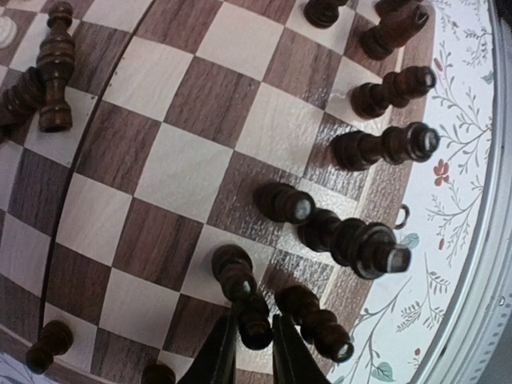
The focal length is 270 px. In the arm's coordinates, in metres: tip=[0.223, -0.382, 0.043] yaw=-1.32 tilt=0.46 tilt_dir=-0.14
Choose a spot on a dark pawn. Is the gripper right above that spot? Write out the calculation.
Dark pawn: pixel (254, 318)
Spot straight below the gripper: (254, 326)
Gap right in the picture ≈ -0.001 m
Gap up in the picture ≈ 0.007 m
Picture right, in the arm's axes = (cos(yaw), sin(yaw)) = (cos(-1.32), sin(-1.32)) = (0.248, -0.969)
Picture up, in the arm's axes = (-sin(yaw), cos(yaw)) = (0.969, 0.248)
Move = gap right · picture right + gap up · picture up = -0.001 · (0.248, -0.969) + 0.007 · (0.969, 0.248) = (0.007, 0.003) m
Goal = tip + move = (0.223, -0.382) + (0.007, 0.003) = (0.230, -0.379) m
Distance to move = √(0.007² + 0.003²) = 0.008 m
Lined up (within 0.02 m)? 0.008 < 0.02, so yes
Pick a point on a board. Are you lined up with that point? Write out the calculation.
Board: pixel (184, 168)
Spot straight below the gripper: (254, 326)
Gap right in the picture ≈ -0.024 m
Gap up in the picture ≈ 0.059 m
Picture right, in the arm's axes = (cos(yaw), sin(yaw)) = (cos(-1.32), sin(-1.32)) = (0.248, -0.969)
Picture up, in the arm's axes = (-sin(yaw), cos(yaw)) = (0.969, 0.248)
Move = gap right · picture right + gap up · picture up = -0.024 · (0.248, -0.969) + 0.059 · (0.969, 0.248) = (0.051, 0.038) m
Goal = tip + move = (0.223, -0.382) + (0.051, 0.038) = (0.274, -0.344) m
Distance to move = √(0.051² + 0.038²) = 0.064 m
Lined up (within 0.02 m)? 0.064 ≥ 0.02, so no
